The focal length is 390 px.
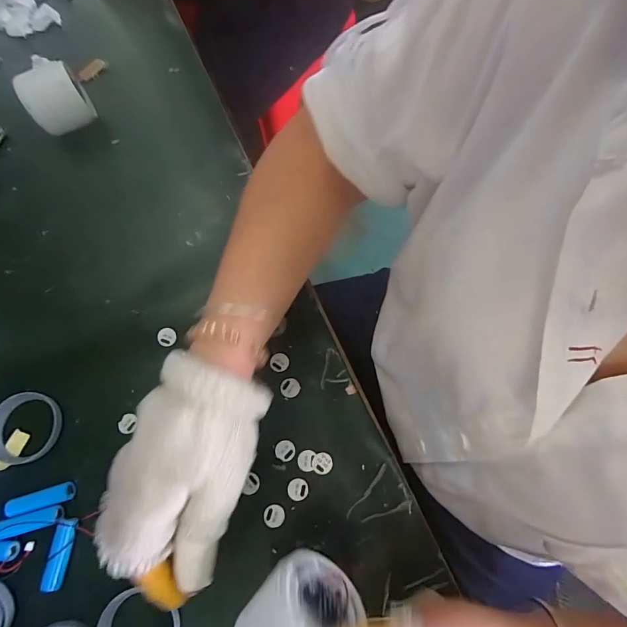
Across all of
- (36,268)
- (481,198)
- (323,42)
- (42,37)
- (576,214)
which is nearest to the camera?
(576,214)

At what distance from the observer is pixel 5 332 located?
382 millimetres

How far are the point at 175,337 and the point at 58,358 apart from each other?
4.35 inches

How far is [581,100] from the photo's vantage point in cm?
15.1

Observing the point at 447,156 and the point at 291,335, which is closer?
the point at 447,156

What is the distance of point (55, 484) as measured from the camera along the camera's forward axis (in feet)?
1.083

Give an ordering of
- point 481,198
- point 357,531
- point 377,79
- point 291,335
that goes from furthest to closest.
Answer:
point 291,335
point 357,531
point 377,79
point 481,198

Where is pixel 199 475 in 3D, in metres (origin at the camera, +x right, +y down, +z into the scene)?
(-0.064, 0.092, 0.218)

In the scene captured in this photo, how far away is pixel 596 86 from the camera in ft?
0.478

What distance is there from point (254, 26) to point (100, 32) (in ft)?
0.864

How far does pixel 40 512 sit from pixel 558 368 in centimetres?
38.6

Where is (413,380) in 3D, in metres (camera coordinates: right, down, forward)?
(0.077, 0.052, 0.291)

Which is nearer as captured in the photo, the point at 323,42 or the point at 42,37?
the point at 42,37

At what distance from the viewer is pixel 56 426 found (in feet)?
1.134

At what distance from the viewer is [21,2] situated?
0.510 m

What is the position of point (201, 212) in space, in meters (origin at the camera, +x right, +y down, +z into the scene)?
(-0.113, -0.103, 0.406)

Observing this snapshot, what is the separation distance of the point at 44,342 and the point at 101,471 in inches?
5.29

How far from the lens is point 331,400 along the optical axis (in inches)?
13.10

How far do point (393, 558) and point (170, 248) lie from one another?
0.343 metres

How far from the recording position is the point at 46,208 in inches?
16.87

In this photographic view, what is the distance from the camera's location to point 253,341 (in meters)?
0.257

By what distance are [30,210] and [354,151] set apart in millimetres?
367
